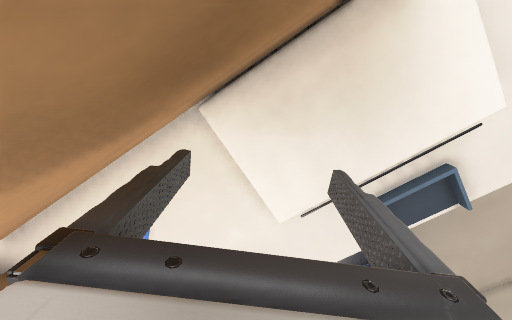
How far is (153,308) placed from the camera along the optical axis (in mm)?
53

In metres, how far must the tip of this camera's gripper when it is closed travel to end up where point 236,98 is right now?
0.126

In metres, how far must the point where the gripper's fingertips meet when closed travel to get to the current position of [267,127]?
0.110

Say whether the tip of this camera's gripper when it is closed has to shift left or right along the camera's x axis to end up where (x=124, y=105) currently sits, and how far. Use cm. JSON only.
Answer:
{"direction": "left", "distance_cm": 5.9}

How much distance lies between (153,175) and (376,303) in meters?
0.128

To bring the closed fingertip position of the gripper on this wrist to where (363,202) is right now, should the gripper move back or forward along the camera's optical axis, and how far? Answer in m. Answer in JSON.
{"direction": "back", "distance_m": 0.059}

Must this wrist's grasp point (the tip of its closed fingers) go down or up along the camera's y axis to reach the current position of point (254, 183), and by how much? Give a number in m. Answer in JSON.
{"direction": "down", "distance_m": 0.022}

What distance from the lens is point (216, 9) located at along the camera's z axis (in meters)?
0.063

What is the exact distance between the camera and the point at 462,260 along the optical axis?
128.5 centimetres

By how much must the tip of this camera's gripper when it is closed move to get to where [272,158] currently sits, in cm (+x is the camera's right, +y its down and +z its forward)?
(1.8, -1.3, 11.0)

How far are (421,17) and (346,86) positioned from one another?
103 mm

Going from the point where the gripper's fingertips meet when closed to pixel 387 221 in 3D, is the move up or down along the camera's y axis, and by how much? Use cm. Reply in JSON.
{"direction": "down", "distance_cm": 2.3}

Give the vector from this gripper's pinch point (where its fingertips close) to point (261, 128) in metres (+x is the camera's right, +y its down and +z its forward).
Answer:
(0.003, -0.052, 0.096)

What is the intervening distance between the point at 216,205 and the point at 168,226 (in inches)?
4.00

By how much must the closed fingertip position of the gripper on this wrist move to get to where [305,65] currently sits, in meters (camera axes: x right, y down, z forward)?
(0.055, -0.124, 0.069)

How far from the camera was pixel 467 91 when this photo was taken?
282 mm

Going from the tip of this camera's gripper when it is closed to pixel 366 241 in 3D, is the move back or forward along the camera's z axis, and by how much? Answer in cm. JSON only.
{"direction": "back", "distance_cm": 7.3}

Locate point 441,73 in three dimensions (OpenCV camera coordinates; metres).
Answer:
(0.220, -0.103, 0.276)

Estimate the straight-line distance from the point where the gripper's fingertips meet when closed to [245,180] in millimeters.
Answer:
185

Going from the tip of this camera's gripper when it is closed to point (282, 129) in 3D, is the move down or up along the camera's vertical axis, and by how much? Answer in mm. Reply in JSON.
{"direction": "up", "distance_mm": 51}
